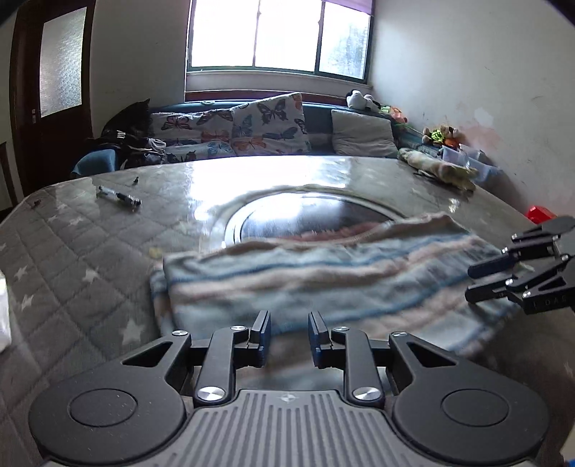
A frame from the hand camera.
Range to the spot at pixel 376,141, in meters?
Around 2.024 meters.
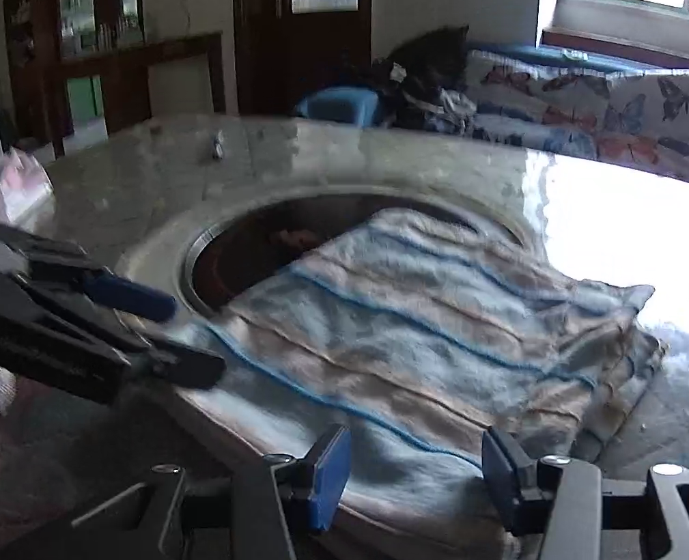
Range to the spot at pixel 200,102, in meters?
Around 2.915 meters.
